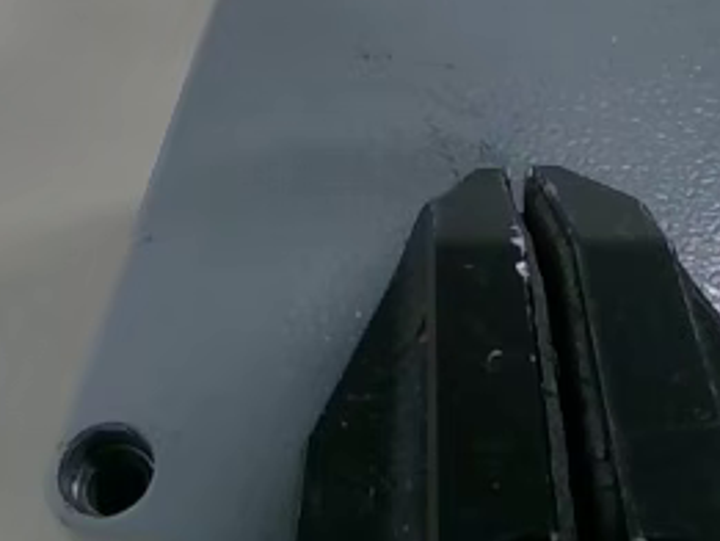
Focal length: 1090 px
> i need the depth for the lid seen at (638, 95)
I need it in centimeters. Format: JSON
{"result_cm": 11.1}
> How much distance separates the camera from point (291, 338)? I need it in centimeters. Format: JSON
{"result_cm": 9.7}
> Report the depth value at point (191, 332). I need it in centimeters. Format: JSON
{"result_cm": 9.8}
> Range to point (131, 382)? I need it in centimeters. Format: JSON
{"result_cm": 9.6}
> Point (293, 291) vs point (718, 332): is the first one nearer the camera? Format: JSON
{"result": false}
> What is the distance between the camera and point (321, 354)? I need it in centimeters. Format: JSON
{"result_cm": 9.6}
